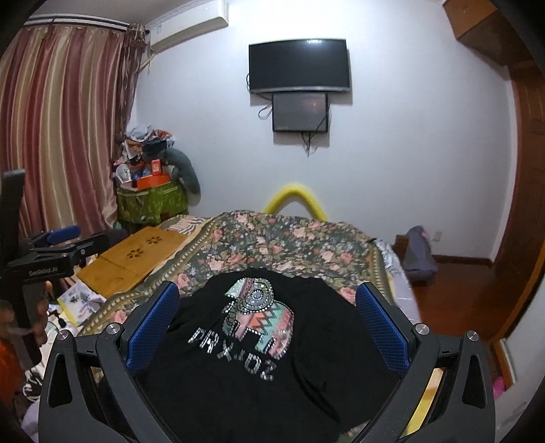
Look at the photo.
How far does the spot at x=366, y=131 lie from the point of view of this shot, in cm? Approximately 127.2 cm
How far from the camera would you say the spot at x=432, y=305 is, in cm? Approximately 100.8 cm
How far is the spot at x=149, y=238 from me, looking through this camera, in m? Approximately 0.926 m
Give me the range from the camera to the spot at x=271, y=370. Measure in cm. Approximately 28.5 cm
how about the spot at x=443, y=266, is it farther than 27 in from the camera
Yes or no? Yes
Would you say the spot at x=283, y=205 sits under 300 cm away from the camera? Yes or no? Yes
